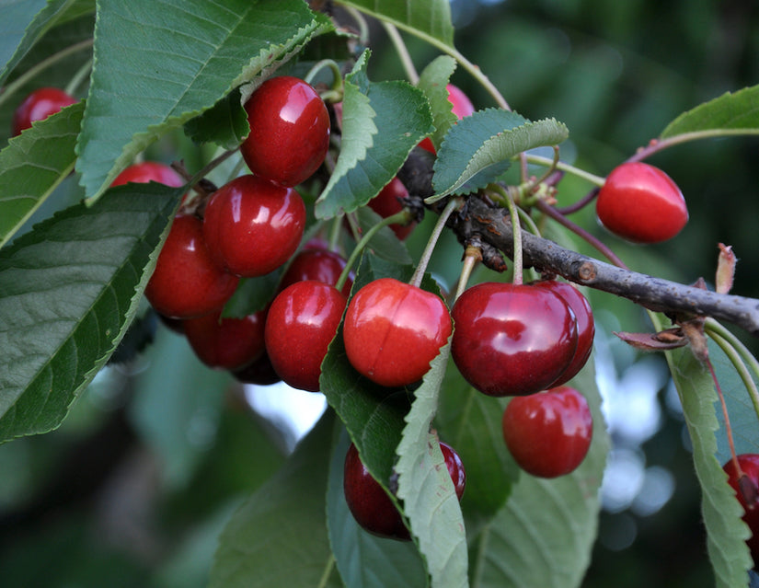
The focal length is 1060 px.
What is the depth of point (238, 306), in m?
0.243
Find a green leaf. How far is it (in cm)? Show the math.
Pixel: (372, 139)
Edges: (333, 216), (399, 82)
Size in the image = √((399 - 333)² + (216 - 82)²) = 149 px
Real size ≈ 2.9 cm
Depth = focal length × real size / size in the image = 1060 × 2.9 / 149 = 20.6 cm
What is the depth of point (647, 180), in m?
0.250
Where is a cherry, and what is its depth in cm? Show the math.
Pixel: (512, 338)
Edges: (454, 333), (576, 342)
Size in the image = √((576 - 454)² + (342 - 333)²) = 122 px
Real size ≈ 2.3 cm
Depth = focal length × real size / size in the image = 1060 × 2.3 / 122 = 20.0 cm
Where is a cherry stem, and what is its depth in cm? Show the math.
Pixel: (433, 241)
Edges: (412, 285), (454, 198)
Size in the image = √((454 - 412)² + (285 - 198)²) = 97 px
Real size ≈ 1.9 cm
Depth = focal length × real size / size in the image = 1060 × 1.9 / 97 = 20.8 cm
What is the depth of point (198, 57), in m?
0.201
